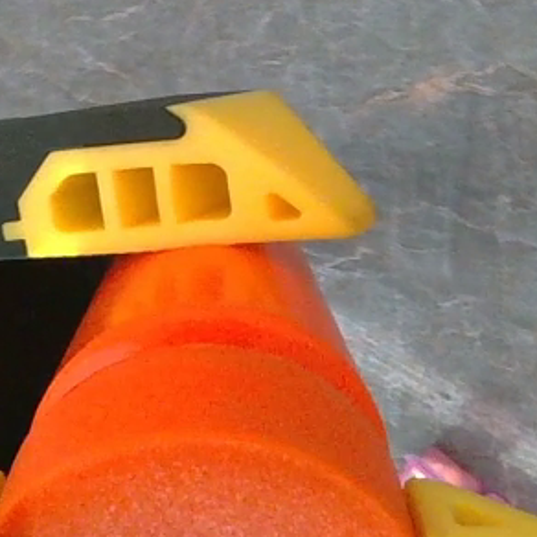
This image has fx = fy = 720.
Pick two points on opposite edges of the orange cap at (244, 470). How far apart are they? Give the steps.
Actual span ≈ 4.1 cm
Opposite edges: (11, 470), (392, 470)
Span in the image = 392 - 11 = 381 px
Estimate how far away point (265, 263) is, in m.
0.12
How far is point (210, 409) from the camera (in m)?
0.07
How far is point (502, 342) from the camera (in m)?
0.28
